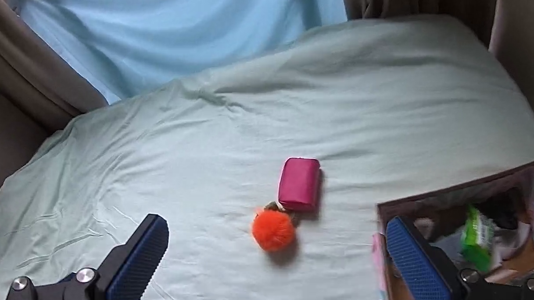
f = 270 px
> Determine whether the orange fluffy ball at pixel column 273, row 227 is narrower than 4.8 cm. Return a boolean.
false
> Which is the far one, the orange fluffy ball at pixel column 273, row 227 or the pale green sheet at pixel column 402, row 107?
the pale green sheet
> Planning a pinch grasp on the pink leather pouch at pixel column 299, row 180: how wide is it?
7 cm
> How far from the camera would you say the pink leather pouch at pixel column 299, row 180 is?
50 cm
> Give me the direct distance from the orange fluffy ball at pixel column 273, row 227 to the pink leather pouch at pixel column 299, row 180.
10 cm
